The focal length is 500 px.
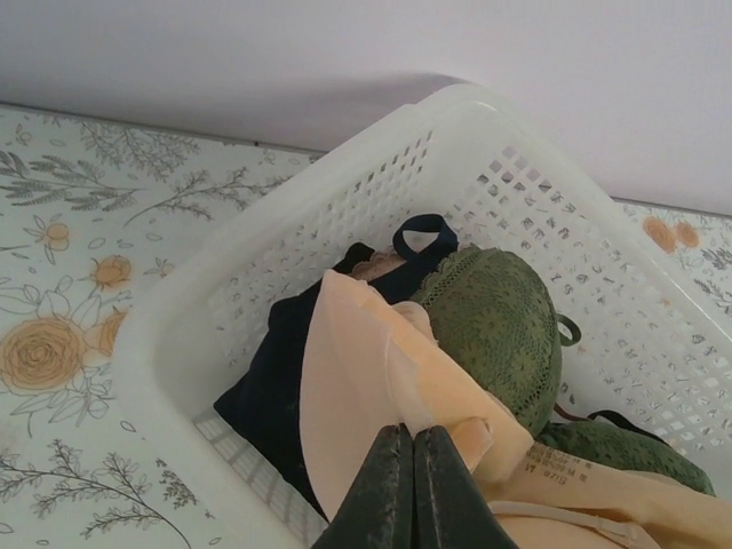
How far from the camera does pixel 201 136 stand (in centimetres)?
35.6

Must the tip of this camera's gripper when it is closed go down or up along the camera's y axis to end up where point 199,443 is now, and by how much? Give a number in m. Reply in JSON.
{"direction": "down", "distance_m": 0.027}

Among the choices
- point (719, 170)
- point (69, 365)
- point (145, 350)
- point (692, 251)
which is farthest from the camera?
point (692, 251)

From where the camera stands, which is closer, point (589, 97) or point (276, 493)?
point (276, 493)

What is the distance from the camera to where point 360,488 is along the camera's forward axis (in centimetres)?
6.6

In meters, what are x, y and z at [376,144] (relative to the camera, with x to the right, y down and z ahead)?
(0.006, -0.068, 0.258)

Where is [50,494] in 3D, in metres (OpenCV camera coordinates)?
(-0.152, 0.106, 0.249)

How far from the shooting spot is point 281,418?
0.244 meters

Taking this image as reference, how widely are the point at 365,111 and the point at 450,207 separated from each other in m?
0.089

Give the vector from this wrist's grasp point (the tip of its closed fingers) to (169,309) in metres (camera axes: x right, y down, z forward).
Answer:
(-0.084, -0.021, 0.102)

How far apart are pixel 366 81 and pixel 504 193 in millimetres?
115

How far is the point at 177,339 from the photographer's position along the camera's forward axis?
0.204 m

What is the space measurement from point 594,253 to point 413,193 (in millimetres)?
124

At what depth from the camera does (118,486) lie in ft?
0.847

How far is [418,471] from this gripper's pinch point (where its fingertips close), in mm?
23

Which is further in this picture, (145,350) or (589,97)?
(589,97)

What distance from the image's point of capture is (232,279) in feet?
0.717

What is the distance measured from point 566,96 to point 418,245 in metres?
0.150

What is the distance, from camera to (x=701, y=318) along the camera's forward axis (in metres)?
0.286

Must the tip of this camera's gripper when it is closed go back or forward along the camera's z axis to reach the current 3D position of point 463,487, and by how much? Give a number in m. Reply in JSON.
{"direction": "back", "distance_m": 0.030}

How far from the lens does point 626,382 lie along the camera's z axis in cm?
33.8

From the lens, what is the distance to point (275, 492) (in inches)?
8.23

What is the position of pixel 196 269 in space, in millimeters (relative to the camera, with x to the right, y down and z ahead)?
(-68, -2, 205)

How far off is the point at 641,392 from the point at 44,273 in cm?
38.5

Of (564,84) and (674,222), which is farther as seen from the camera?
(674,222)

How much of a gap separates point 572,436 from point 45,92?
378mm

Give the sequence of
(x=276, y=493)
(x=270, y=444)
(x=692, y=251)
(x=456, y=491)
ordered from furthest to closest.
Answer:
(x=692, y=251) → (x=270, y=444) → (x=276, y=493) → (x=456, y=491)
